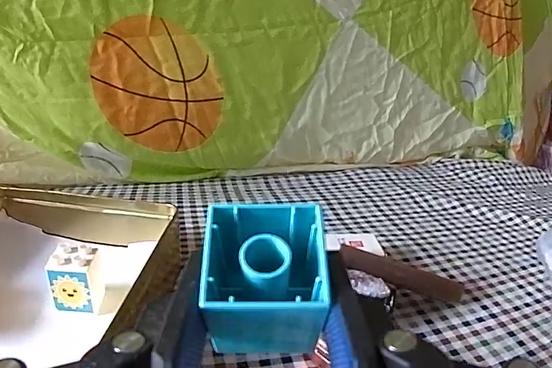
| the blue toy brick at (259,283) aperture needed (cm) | 3.2 |
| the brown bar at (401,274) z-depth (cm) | 27.7 |
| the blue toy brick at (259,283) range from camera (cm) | 10.2 |
